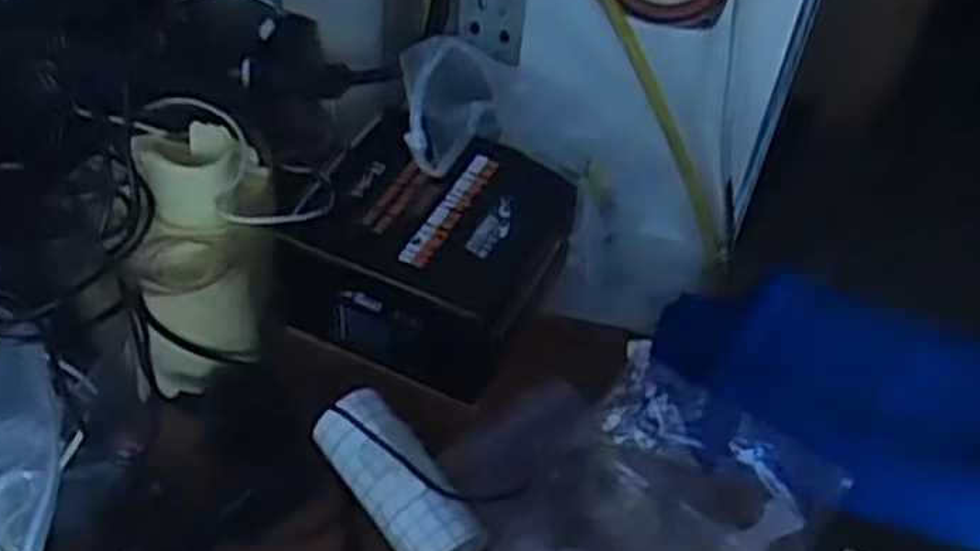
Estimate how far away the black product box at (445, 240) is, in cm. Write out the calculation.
Opposite edges: (306, 194), (543, 298)
Physical size ≈ 15.5 cm
Size in the image = sqrt((543 - 306)^2 + (298 - 194)^2) = 259 px
Focal length ≈ 1070 px
Distance = focal length * physical size / size in the image = 1070 * 15.5 / 259 = 64.0 cm
